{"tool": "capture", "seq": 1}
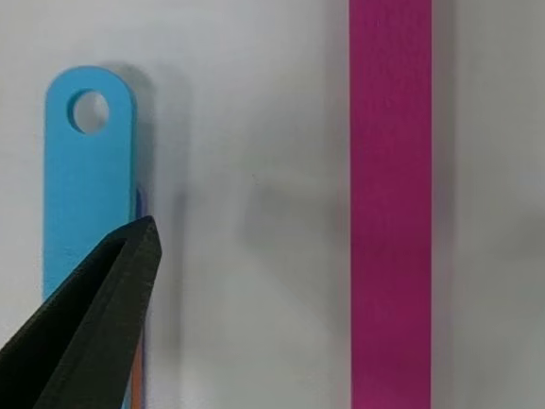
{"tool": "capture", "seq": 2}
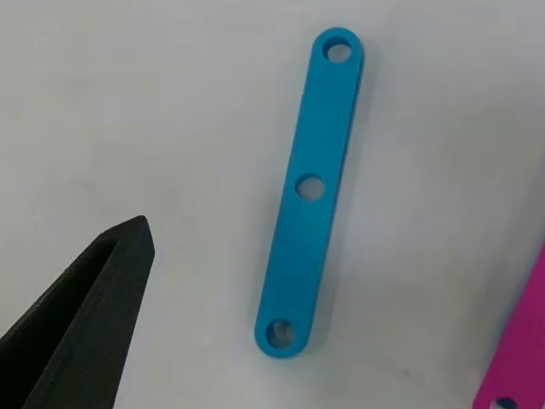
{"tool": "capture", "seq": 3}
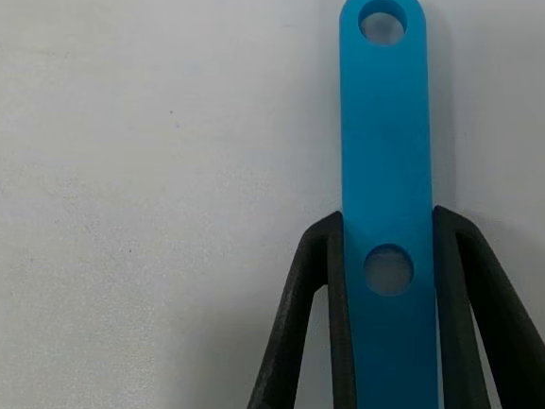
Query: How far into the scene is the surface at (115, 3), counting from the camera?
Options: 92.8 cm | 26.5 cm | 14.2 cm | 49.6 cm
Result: 14.2 cm
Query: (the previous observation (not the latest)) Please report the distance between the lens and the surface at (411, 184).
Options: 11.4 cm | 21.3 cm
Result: 21.3 cm
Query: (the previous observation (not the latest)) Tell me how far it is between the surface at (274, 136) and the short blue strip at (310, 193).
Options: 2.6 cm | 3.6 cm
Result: 2.6 cm
